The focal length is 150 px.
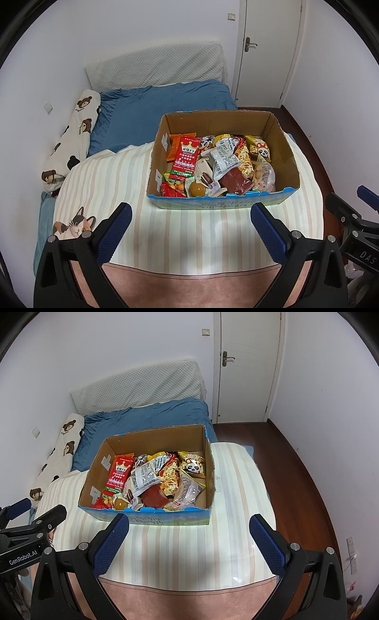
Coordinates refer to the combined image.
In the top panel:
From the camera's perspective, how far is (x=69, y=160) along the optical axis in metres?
0.744

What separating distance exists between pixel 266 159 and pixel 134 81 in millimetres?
1495

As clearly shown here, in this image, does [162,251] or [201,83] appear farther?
[201,83]

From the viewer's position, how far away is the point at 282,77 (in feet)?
4.813

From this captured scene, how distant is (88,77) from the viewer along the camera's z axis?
1.127 meters

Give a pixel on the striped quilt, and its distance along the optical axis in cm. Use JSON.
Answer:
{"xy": [133, 189], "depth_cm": 38.7}

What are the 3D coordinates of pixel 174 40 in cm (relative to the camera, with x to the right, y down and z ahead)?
(-15.4, -114.5, 103.1)

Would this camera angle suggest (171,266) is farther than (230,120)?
No

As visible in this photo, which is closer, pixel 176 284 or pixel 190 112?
pixel 176 284

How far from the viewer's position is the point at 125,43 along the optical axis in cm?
94.9

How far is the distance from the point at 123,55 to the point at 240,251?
1.663 meters

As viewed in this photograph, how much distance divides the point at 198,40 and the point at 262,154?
1340 millimetres

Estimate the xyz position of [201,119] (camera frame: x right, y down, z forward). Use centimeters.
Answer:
(3.1, -12.0, 41.2)

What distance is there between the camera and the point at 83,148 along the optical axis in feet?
2.869

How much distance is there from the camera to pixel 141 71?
1233mm

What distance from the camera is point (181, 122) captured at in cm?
42.4

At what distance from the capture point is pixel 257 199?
0.904 feet

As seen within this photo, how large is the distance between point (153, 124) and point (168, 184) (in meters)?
0.763
